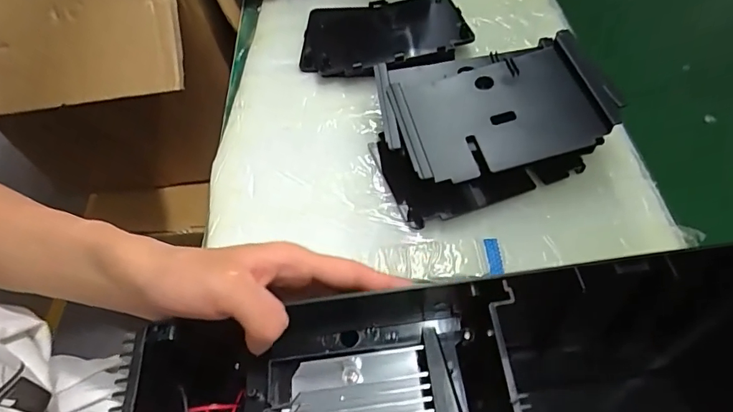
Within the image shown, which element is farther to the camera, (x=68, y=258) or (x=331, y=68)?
(x=331, y=68)

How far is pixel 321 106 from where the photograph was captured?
1.746 feet

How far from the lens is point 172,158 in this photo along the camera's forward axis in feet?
2.86

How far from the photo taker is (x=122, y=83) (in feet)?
1.83

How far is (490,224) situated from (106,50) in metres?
0.48

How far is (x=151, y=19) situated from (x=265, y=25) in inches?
5.69

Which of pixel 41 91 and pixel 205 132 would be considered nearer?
pixel 41 91

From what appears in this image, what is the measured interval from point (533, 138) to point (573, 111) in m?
0.04

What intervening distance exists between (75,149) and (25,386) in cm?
70.3

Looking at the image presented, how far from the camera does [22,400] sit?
0.30 meters

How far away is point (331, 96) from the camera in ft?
1.78

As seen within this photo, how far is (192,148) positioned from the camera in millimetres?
849

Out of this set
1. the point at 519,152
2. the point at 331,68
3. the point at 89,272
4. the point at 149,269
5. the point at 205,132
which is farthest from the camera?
the point at 205,132

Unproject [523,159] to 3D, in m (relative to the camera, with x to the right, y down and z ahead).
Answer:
(0.139, -0.041, 0.407)

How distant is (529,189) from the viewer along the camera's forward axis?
1.404 feet

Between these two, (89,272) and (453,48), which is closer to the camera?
(89,272)

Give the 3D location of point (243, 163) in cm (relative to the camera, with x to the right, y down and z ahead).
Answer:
(-13.0, -4.5, 50.5)

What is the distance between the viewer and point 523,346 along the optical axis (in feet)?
1.10

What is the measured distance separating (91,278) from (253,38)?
436 mm

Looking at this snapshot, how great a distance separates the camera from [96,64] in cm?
56.2

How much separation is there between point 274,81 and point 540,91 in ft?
1.02

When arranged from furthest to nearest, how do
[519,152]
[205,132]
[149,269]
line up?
[205,132]
[519,152]
[149,269]

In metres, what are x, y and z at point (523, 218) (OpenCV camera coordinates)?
(0.144, 0.011, 0.420)
